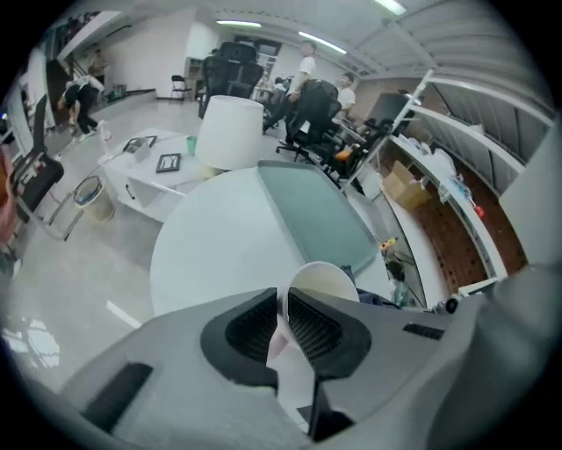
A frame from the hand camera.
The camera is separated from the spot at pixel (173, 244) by 161 millimeters.
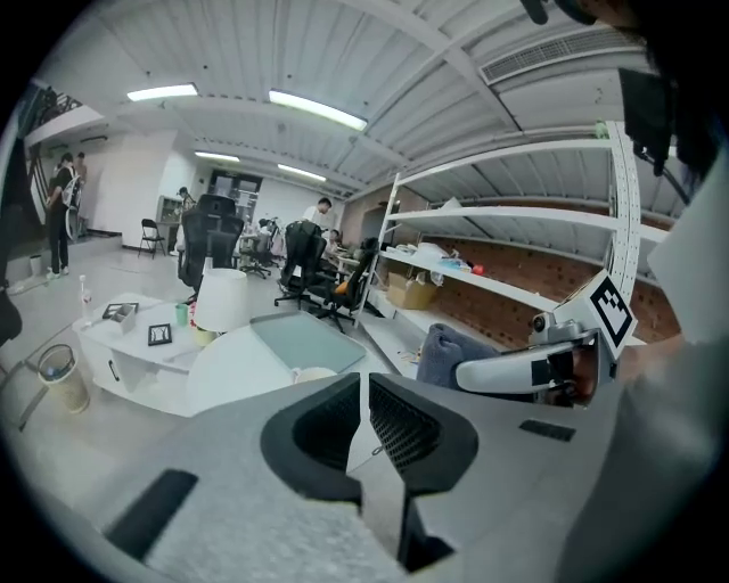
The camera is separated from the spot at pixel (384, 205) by 2495 millimeters.
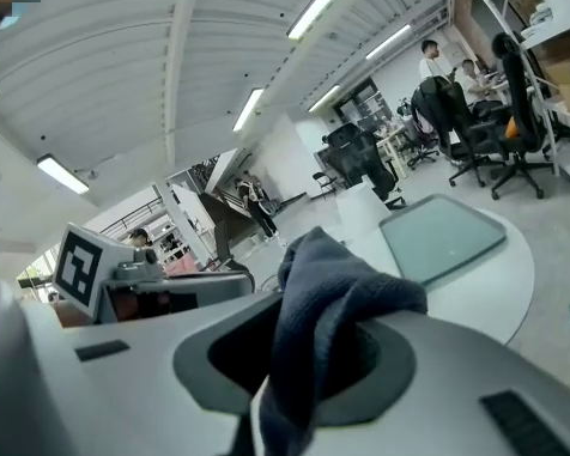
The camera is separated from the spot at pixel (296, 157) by 4359 millimeters.
